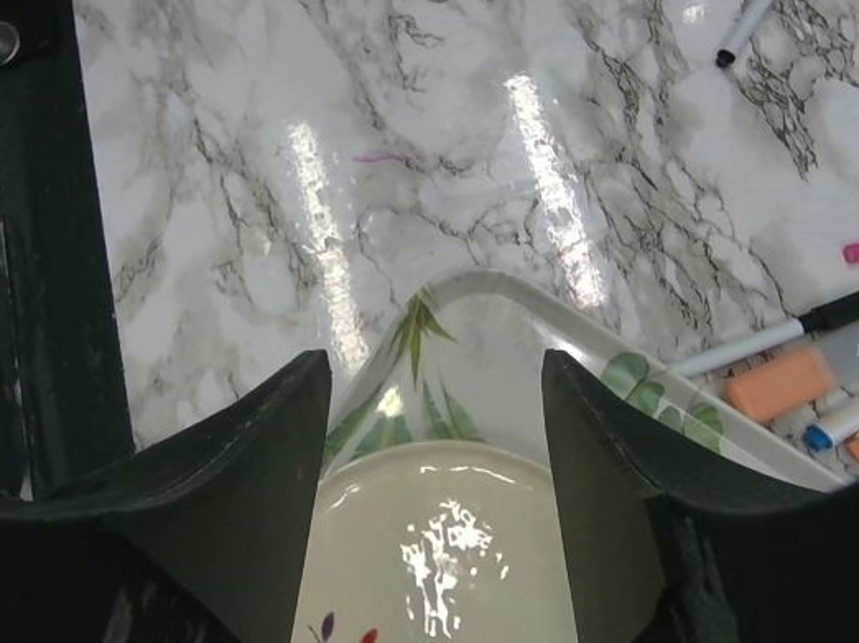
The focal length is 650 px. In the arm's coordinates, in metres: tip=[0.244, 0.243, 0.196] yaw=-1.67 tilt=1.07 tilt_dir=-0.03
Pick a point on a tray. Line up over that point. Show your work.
Tray: pixel (453, 372)
Going straight down, the gripper lands at: (489, 390)
Gap right in the picture ~ -0.018 m
Gap up in the picture ~ 0.009 m
Picture right, in the arm's axes = (cos(yaw), sin(yaw)) = (cos(-1.67), sin(-1.67)) = (-0.099, -0.995)
Picture up, in the arm's axes = (-sin(yaw), cos(yaw)) = (0.995, -0.099)
Move = gap right * picture right + gap up * picture up = -0.018 * (-0.099, -0.995) + 0.009 * (0.995, -0.099) = (0.011, 0.017) m
Goal = tip + move = (0.244, 0.243) + (0.011, 0.017) = (0.255, 0.260) m
Length of the move = sqrt(0.011**2 + 0.017**2) = 0.02025 m
Lined up before moving (within 0.02 m)? 0.02025 >= 0.02, so no
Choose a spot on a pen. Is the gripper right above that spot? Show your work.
Pen: pixel (757, 7)
Going straight down, the gripper lands at: (489, 390)
Gap right in the picture ~ 0.145 m
Gap up in the picture ~ 0.197 m
Picture right, in the arm's axes = (cos(yaw), sin(yaw)) = (cos(-1.67), sin(-1.67)) = (-0.099, -0.995)
Picture up, in the arm's axes = (-sin(yaw), cos(yaw)) = (0.995, -0.099)
Move = gap right * picture right + gap up * picture up = 0.145 * (-0.099, -0.995) + 0.197 * (0.995, -0.099) = (0.182, -0.164) m
Goal = tip + move = (0.244, 0.243) + (0.182, -0.164) = (0.426, 0.079) m
Length of the move = sqrt(0.182**2 + (-0.164)**2) = 0.245 m
Lined up (within 0.02 m)? 0.245 >= 0.02, so no
